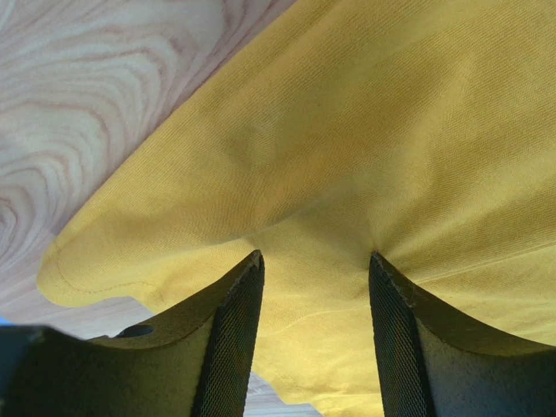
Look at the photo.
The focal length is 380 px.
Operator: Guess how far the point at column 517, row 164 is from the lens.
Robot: 9.9 centimeters
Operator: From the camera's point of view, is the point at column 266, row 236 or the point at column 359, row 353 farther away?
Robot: The point at column 359, row 353
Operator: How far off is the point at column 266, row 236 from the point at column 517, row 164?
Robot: 8.8 centimeters
